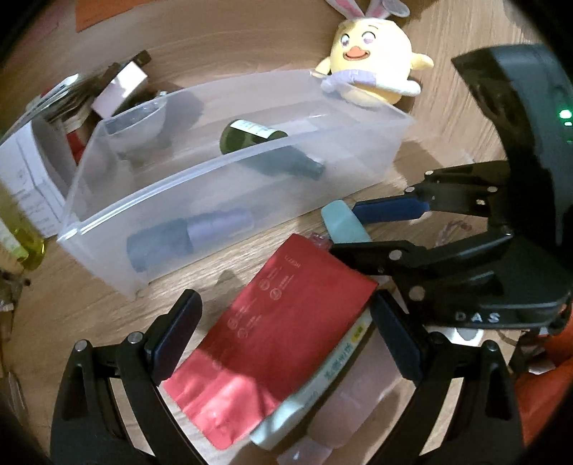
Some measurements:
camera to the green bottle at (x=251, y=138) longer than camera to the dark-capped bottle at (x=186, y=236)? True or false?
=> true
What is the depth value of the white tube at (x=322, y=379), in centimeters? Round it. Digits only.
=> 9
Can you tell me which is farther away, the teal tube at (x=344, y=224) or the red pouch at (x=283, y=340)?
=> teal tube
Tell me the distance between the camera and the surface at (x=337, y=186). Use centimeters. Round it. Digits only.
=> 17
How far apart, point to point, are the teal tube at (x=344, y=224) and the dark-capped bottle at (x=186, y=236), in centimeters? Round it. Digits only.
=> 11
Find the depth of the surface at (x=451, y=111). Use centimeters. Round it. Digits only.
=> 26
Depth estimate for the yellow plush chick at (x=372, y=61), please. Use centimeters. Round it. Digits only.
=> 24
